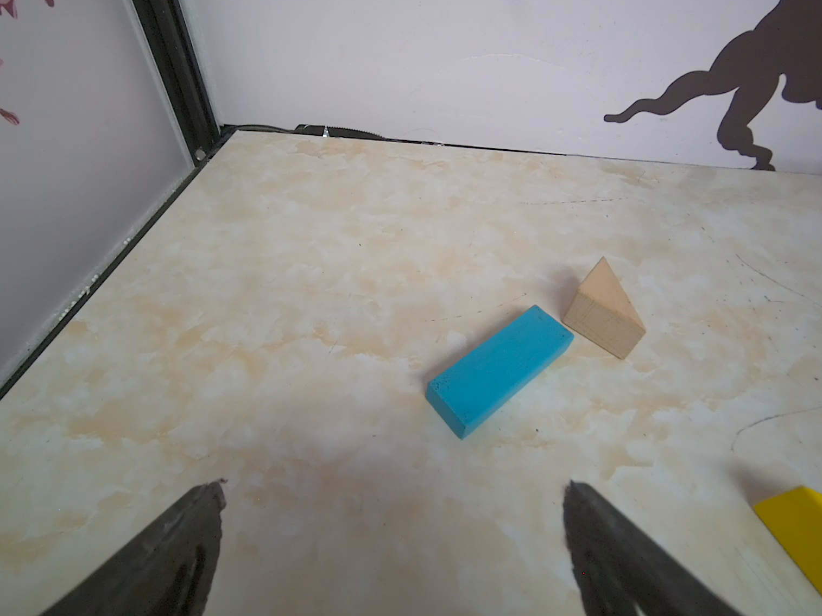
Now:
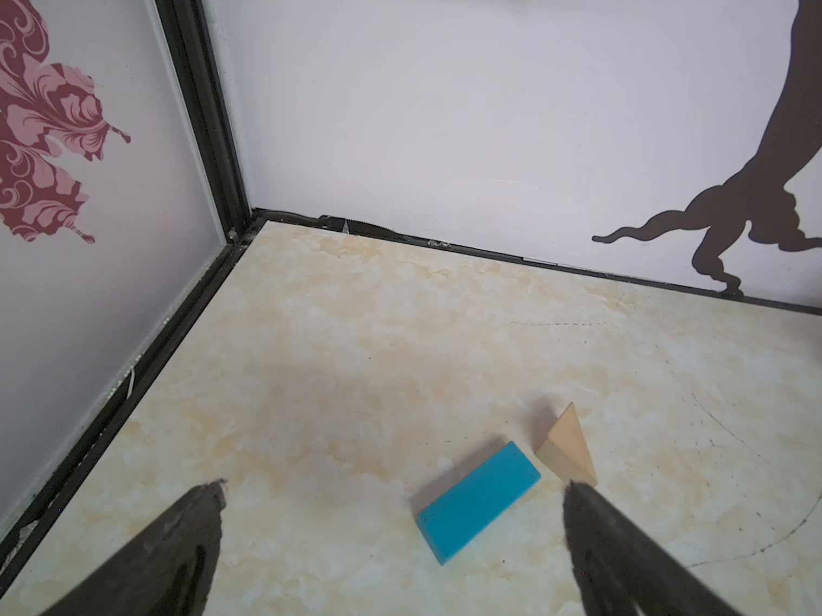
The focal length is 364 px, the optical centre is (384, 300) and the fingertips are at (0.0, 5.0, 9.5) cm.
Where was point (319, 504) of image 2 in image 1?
[306, 387]
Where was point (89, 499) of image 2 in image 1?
[20, 401]
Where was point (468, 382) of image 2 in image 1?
[477, 260]
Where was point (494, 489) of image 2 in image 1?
[518, 352]
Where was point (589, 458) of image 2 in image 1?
[631, 308]
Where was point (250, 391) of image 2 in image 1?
[219, 284]
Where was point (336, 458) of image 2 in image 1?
[325, 341]
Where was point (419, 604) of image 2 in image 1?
[436, 482]
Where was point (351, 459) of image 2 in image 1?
[343, 341]
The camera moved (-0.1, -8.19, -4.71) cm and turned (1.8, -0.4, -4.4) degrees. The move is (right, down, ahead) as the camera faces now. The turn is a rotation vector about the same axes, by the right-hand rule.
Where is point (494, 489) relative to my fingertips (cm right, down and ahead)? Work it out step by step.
Match in image 1: (518, 352)
Lens distortion: small, but non-square pixels can throw off triangulation
Depth by eye ≈ 25.0 cm
Right of the camera ≈ 7.5 cm
Down from the camera ≈ 12.1 cm
Offset = (right, down, depth) - fingertips = (7.5, 12.1, 25.0) - (0.0, 5.0, 9.5) = (7.5, 7.1, 15.5) cm
Between the fingers? no
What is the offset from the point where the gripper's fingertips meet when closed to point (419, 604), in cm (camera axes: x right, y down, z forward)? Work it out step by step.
Match in image 1: (436, 482)
Lens distortion: small, but non-square pixels can throw off triangulation
Depth by eye ≈ 21.6 cm
Right of the camera ≈ 2.1 cm
Down from the camera ≈ 16.9 cm
Offset = (right, down, depth) - fingertips = (2.1, 16.9, 21.6) - (0.0, 5.0, 9.5) = (2.1, 11.9, 12.1) cm
Between the fingers? no
